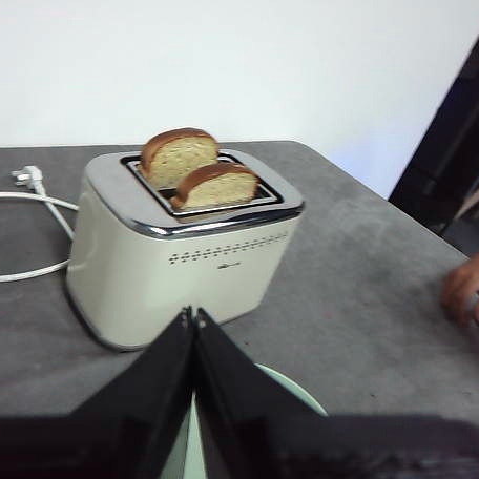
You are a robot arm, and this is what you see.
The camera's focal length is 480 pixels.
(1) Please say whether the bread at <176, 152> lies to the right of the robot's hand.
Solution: Nope
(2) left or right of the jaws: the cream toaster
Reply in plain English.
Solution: In the photo, the cream toaster is found to the left of the gripper.
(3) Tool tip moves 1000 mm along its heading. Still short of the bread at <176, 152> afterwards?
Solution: Nope
